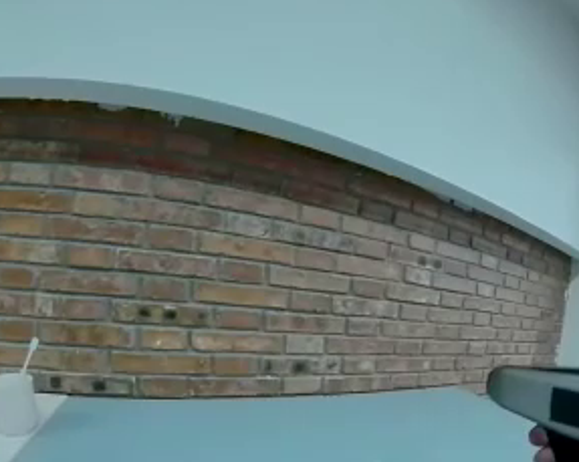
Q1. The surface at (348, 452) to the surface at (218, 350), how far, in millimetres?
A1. Looks like 380 millimetres.

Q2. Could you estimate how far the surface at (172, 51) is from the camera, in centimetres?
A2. It's 61 centimetres away.

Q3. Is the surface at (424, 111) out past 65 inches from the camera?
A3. no

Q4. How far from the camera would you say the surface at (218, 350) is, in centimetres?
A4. About 68 centimetres.

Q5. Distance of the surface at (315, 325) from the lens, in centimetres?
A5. That's 76 centimetres.

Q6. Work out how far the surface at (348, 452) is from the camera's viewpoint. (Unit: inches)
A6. Close to 17 inches.

